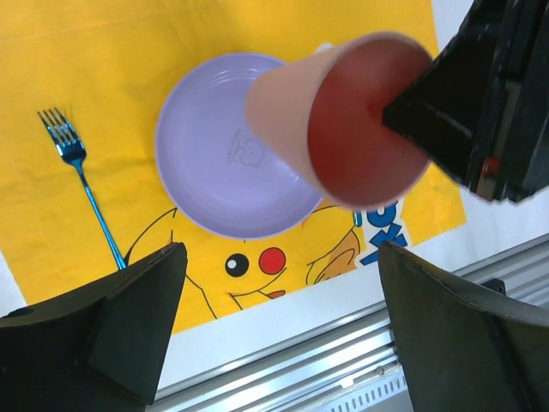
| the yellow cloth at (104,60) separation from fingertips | 304 millimeters |
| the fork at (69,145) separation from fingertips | 297 millimeters |
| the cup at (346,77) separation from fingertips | 125 millimeters |
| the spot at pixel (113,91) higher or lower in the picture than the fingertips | higher |
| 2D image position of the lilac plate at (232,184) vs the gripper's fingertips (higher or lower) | higher |
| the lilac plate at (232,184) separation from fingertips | 245 millimeters |
